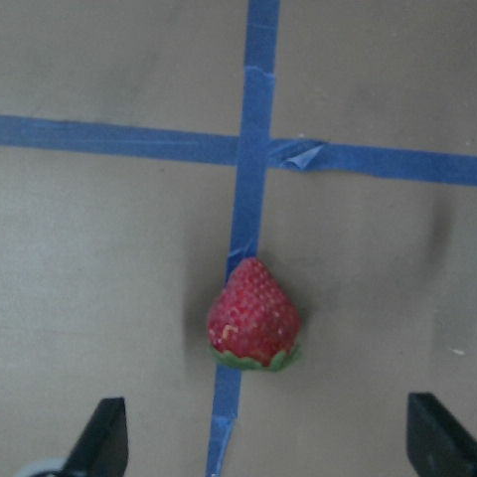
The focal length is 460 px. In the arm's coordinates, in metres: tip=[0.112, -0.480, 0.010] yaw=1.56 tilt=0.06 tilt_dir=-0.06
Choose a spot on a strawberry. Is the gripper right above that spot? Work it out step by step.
Strawberry: pixel (252, 318)
Spot straight below the gripper: (261, 385)
Error right in the picture ≈ -0.003 m
Error up in the picture ≈ 0.036 m
Picture right, in the arm's axes = (cos(yaw), sin(yaw)) = (cos(1.56), sin(1.56)) = (0.011, 1.000)
Picture up, in the arm's axes = (-sin(yaw), cos(yaw)) = (-1.000, 0.011)
Move = error right × picture right + error up × picture up = -0.003 × (0.011, 1.000) + 0.036 × (-1.000, 0.011) = (-0.036, -0.003) m
New position = tip + move = (0.112, -0.480) + (-0.036, -0.003) = (0.076, -0.483) m
Distance to move = √((-0.036)² + (-0.003)²) = 0.036 m
Lined up (within 0.02 m)? 0.036 ≥ 0.02, so no
